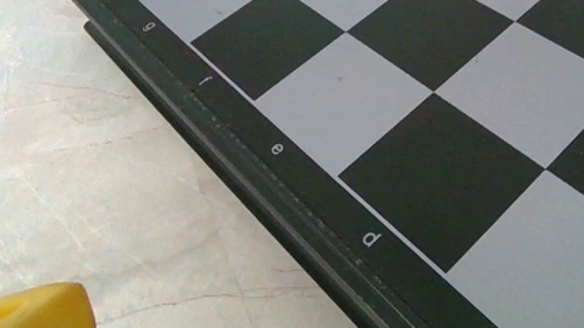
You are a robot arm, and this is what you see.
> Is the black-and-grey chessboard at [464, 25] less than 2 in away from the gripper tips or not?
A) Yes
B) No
B) No
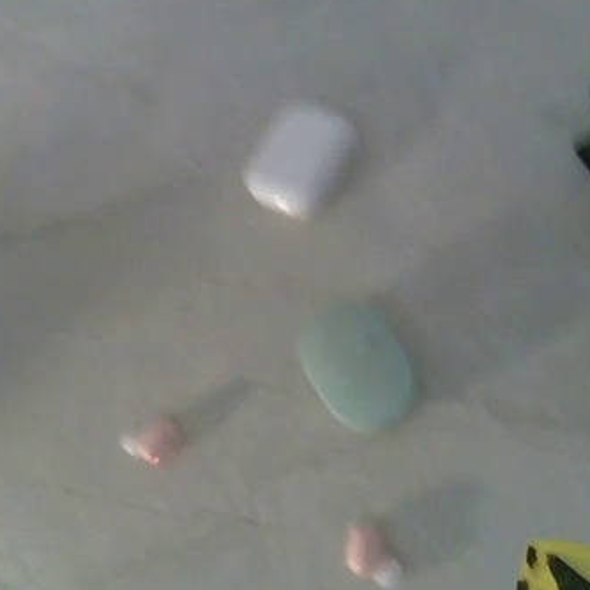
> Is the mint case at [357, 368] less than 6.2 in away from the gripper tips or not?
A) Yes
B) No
B) No
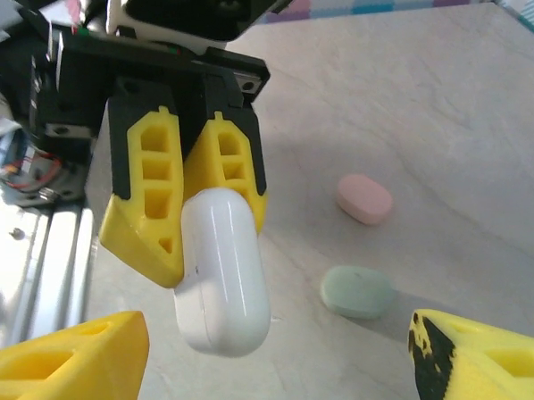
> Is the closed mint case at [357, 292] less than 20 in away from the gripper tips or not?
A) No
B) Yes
B) Yes
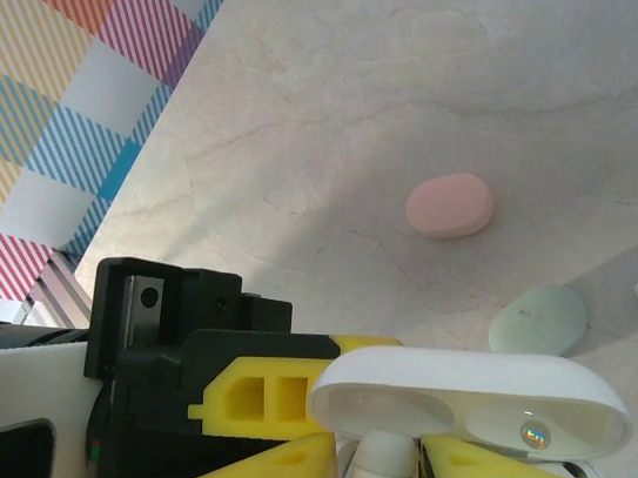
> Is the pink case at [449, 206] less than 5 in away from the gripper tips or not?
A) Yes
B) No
B) No
